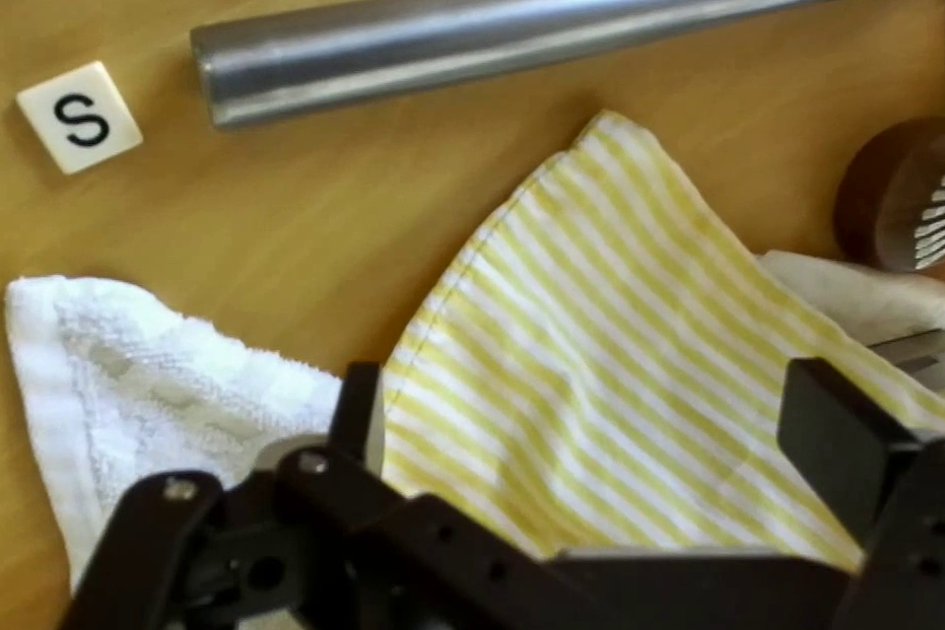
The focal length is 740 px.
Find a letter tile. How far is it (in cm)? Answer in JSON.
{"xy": [79, 119], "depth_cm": 15.9}
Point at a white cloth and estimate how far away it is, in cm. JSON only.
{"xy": [179, 391], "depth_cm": 18.2}
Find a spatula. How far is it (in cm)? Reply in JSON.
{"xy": [524, 24], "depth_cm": 16.2}
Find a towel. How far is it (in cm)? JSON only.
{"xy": [605, 329], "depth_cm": 22.2}
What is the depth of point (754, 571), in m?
0.093
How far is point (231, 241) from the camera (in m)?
0.186
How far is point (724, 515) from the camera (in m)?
0.221
